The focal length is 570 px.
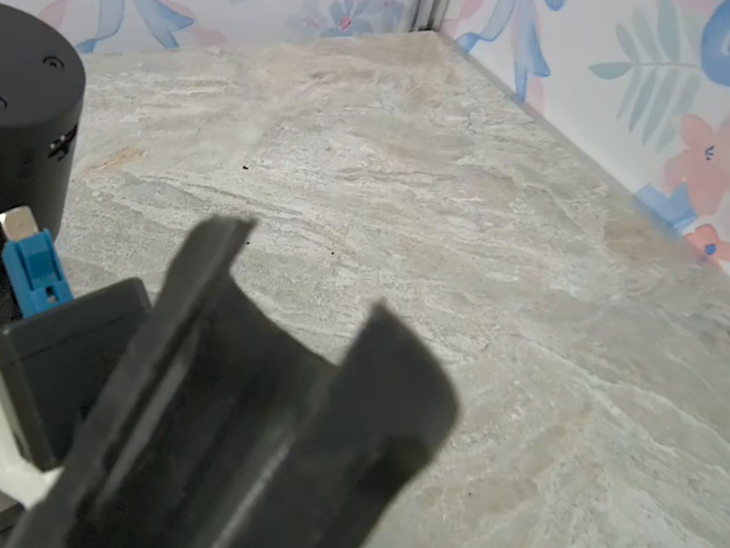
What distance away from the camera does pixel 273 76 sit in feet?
1.94

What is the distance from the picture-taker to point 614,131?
1.958ft

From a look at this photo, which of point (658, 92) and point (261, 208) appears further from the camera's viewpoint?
point (658, 92)

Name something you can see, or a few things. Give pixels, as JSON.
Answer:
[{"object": "clip", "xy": [239, 433]}]

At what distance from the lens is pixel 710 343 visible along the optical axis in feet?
1.42

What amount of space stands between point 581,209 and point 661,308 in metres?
0.10

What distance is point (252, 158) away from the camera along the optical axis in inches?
18.92

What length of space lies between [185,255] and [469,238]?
1.313 feet

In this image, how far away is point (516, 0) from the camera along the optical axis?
0.68 m

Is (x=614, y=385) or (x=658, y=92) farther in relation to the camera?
(x=658, y=92)

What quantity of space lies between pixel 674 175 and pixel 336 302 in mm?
322

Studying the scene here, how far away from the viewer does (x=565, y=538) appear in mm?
309

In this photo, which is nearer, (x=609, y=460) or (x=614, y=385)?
(x=609, y=460)

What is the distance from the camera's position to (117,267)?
1.178ft

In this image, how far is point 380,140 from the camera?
1.760ft

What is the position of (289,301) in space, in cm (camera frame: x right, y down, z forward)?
(-5.2, 1.7, 37.4)

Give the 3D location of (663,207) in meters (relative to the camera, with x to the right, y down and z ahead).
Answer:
(0.223, -0.048, 0.545)

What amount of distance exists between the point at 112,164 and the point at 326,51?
1.003 feet
